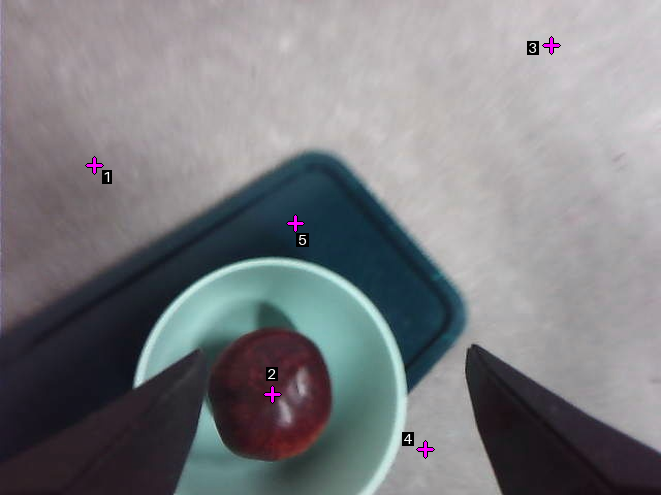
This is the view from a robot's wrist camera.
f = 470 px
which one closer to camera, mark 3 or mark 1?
mark 1

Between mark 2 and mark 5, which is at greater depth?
mark 5

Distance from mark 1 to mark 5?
about 12.6 cm

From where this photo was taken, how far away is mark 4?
about 27.9 cm

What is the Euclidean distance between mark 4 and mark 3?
about 39.2 cm

